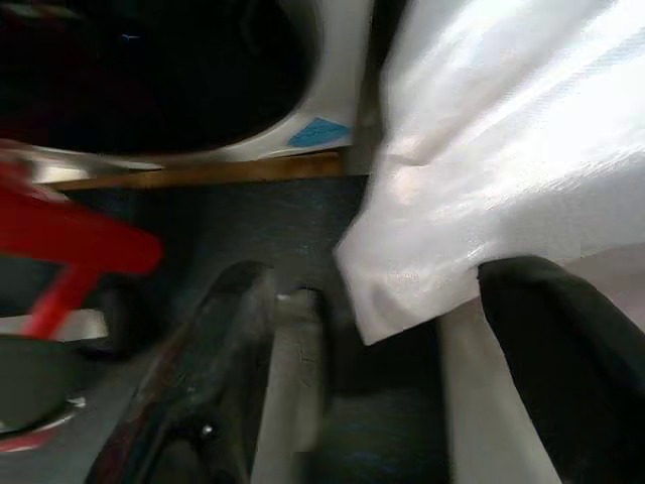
does point (573, 309) exceed 4 inches in distance from the camera
Write 1 for yes and 0 for no.
0
does point (348, 71) exceed 10 inches in distance from the camera
Write 1 for yes and 0 for no.
1
does point (513, 313) exceed 2 inches in distance from the camera
Write 1 for yes and 0 for no.
1
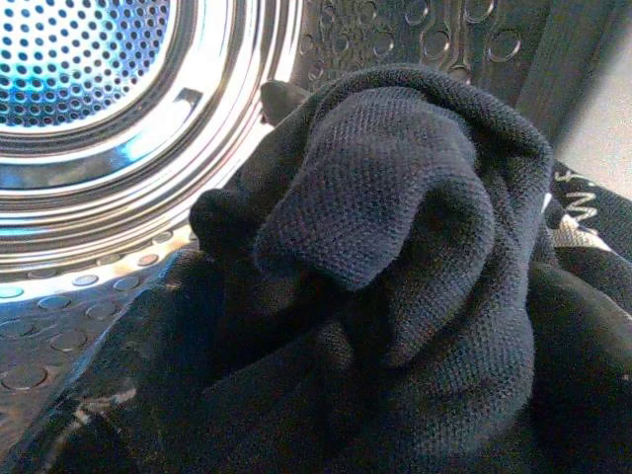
does point (382, 109) exceed 1.2 inches in distance from the camera
Write 1 for yes and 0 for no.
1
does point (360, 415) exceed 1.4 inches in distance from the camera
Write 1 for yes and 0 for no.
1
does point (57, 265) exceed 30 inches in distance from the camera
Write 1 for yes and 0 for no.
0
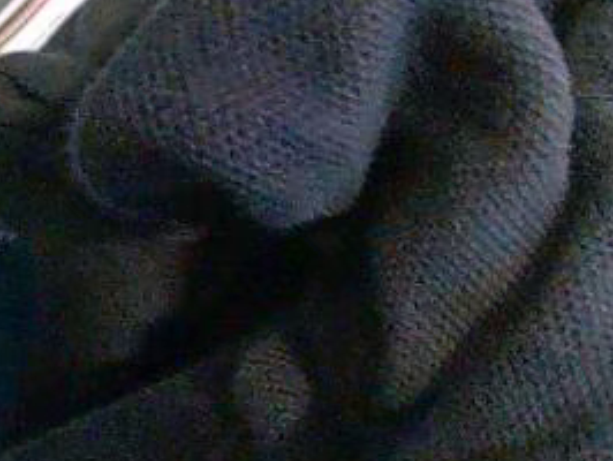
does point (337, 155) exceed 2 inches in distance from the camera
Write 1 for yes and 0 for no.
1
does point (517, 153) exceed 3.7 inches in distance from the camera
Write 1 for yes and 0 for no.
0
does point (102, 95) exceed 6 inches in distance from the camera
Write 1 for yes and 0 for no.
0
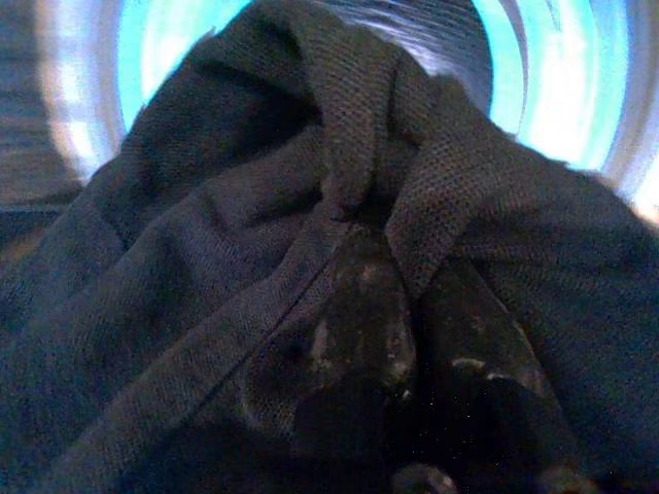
does point (580, 120) exceed 10 inches in distance from the camera
Write 1 for yes and 0 for no.
1
does point (186, 224) exceed 2 inches in distance from the camera
Write 1 for yes and 0 for no.
1
does point (476, 172) exceed 2.1 inches in distance from the camera
Write 1 for yes and 0 for no.
1
